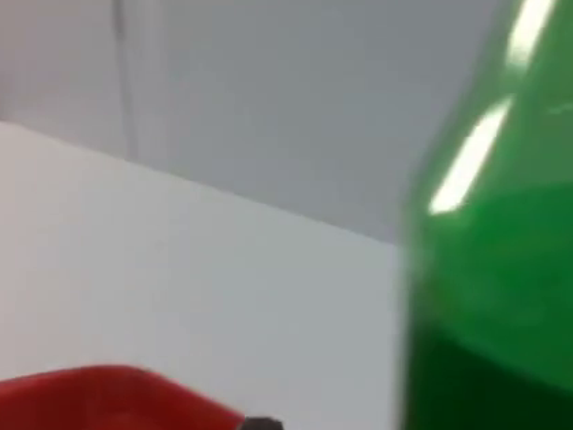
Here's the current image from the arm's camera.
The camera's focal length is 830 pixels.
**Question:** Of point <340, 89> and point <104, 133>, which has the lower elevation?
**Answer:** Point <104, 133>.

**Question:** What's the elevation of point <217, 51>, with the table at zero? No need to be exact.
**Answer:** About 98 millimetres.

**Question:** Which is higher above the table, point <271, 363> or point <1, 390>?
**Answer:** Point <1, 390>.

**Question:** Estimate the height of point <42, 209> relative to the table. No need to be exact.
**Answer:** About 0 millimetres.

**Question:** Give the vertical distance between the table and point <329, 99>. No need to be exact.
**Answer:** About 82 millimetres.

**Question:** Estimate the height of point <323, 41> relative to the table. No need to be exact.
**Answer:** About 115 millimetres.

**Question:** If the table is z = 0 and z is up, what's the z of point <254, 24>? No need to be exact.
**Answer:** About 119 millimetres.

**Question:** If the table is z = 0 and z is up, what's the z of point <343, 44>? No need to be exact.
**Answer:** About 115 millimetres.

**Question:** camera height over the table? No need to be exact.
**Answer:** About 203 millimetres.

